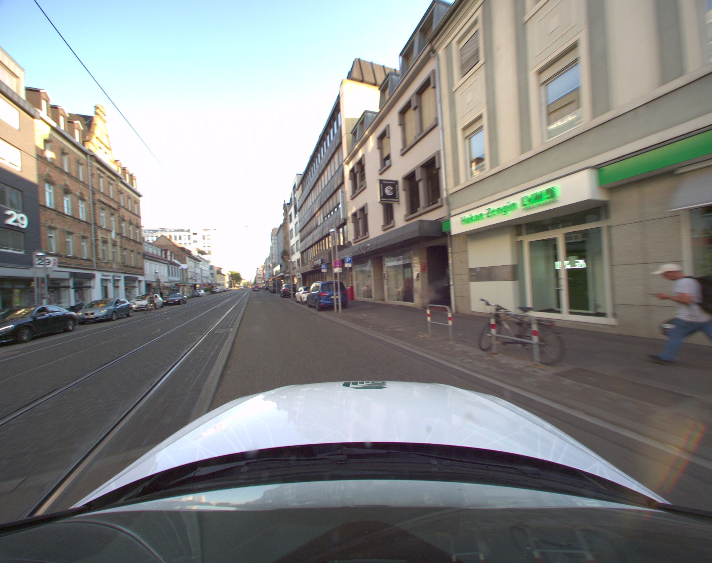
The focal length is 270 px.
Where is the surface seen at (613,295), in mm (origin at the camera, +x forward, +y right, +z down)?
(6101, 5784, 359)

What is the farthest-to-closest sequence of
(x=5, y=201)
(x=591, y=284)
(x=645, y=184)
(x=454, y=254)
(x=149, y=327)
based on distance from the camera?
(x=5, y=201), (x=149, y=327), (x=454, y=254), (x=591, y=284), (x=645, y=184)

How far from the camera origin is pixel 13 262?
18.6 meters

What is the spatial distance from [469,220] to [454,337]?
14.0 ft

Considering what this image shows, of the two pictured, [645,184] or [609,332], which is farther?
[609,332]

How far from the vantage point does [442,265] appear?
13.6 metres

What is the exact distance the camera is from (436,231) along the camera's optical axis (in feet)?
35.4

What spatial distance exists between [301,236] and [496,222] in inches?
1480

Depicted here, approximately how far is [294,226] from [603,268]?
46.7m

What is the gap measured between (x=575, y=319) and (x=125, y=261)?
4710 cm

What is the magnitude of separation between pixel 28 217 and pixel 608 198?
3391 cm

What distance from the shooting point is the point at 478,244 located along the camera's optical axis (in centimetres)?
964

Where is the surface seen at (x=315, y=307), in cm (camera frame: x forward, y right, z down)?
(1743, -296, 178)

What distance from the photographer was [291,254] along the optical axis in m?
54.2

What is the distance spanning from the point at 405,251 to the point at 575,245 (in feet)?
24.9

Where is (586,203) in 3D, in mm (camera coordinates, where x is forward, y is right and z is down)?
(6397, 5404, -1817)

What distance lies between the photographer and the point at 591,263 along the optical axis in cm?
802

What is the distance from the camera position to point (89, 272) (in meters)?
27.5

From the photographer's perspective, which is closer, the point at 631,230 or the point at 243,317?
the point at 631,230

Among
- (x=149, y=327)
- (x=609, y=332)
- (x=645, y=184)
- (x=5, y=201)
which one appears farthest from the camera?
(x=5, y=201)

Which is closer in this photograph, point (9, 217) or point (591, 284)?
point (591, 284)

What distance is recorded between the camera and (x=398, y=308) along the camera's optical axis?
13.0m

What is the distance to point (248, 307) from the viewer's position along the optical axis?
20.3m
